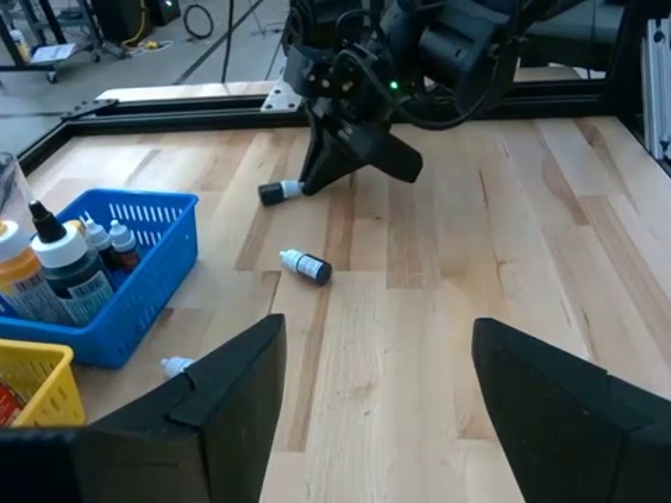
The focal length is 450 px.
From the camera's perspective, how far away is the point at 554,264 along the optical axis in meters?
0.358

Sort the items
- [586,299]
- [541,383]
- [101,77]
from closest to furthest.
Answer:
1. [541,383]
2. [586,299]
3. [101,77]

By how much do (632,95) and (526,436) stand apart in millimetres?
584

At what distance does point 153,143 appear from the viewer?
599 millimetres

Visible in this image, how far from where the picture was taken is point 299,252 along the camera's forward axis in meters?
0.374

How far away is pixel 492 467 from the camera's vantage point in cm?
24.2

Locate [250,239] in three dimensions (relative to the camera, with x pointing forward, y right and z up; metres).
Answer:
(0.421, -0.078, 0.011)

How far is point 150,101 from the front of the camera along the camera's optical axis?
67.1cm

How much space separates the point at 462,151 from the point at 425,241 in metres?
0.167

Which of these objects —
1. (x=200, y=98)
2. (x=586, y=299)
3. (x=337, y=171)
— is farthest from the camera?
(x=200, y=98)

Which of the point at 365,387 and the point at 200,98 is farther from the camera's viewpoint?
the point at 200,98

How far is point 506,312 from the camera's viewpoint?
0.325m

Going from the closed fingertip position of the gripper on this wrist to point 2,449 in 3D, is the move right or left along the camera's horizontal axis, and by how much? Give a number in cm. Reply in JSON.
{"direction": "left", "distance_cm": 3.7}

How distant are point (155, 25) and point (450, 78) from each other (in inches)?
180.73

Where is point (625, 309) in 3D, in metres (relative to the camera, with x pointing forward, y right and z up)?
(0.316, 0.206, -0.041)

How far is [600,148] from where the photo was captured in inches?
19.22

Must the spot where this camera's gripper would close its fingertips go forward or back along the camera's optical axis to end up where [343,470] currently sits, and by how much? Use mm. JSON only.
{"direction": "forward", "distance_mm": 140}

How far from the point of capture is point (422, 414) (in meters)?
0.271

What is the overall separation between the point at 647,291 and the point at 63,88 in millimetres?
3984

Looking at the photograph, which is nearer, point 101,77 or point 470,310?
point 470,310

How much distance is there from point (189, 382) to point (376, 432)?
0.710 ft

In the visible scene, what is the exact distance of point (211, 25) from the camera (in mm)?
4069

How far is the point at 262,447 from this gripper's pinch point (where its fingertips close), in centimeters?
3.8

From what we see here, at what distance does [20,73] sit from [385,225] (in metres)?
4.415

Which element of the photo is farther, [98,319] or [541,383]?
[98,319]

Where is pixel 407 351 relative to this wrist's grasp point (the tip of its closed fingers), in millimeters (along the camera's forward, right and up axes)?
(198, 38, -48)

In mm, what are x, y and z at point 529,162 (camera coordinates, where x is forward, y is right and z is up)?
(479, 206, 94)
